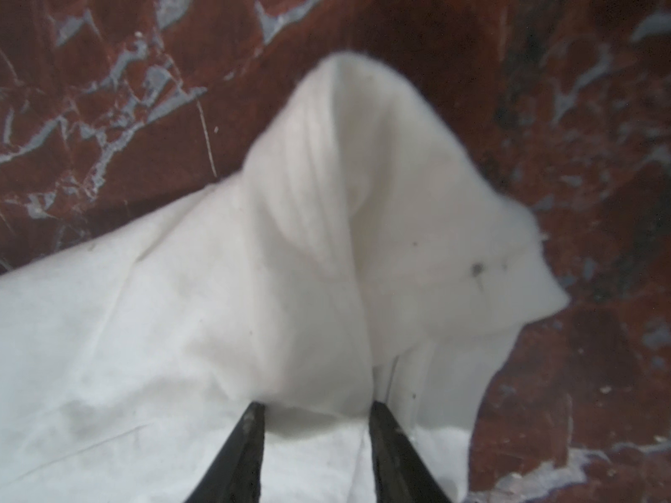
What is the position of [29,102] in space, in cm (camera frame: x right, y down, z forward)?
(-10.1, -4.7, 8.6)

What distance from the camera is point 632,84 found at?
0.238 ft

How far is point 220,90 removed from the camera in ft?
0.26

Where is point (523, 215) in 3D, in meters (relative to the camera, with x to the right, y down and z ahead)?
(0.051, -0.009, 0.081)

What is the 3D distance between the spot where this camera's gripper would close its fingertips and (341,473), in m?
0.03

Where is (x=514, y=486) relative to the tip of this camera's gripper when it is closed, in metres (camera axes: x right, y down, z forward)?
(0.072, 0.027, 0.012)

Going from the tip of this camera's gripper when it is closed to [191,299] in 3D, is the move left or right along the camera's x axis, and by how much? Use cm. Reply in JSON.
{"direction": "left", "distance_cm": 3.6}

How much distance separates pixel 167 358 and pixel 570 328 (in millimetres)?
125

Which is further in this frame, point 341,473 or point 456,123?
point 341,473

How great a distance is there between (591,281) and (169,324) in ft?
0.41

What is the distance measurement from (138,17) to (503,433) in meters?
0.17

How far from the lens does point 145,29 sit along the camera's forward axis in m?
0.08

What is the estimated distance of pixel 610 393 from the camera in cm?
9.3

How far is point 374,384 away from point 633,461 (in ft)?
0.28

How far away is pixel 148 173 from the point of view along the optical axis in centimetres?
8.9

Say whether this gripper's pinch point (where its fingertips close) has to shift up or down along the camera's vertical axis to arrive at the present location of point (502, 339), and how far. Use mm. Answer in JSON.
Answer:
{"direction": "up", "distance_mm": 26}

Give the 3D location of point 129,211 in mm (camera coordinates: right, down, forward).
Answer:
(-71, -13, 93)

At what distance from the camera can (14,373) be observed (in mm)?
90

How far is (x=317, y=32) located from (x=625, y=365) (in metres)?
0.12

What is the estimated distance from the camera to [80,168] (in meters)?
0.09

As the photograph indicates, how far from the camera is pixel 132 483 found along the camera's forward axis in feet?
0.33

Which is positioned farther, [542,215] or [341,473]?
[341,473]

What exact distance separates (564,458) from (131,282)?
0.499ft

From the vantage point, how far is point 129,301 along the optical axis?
8.6 centimetres
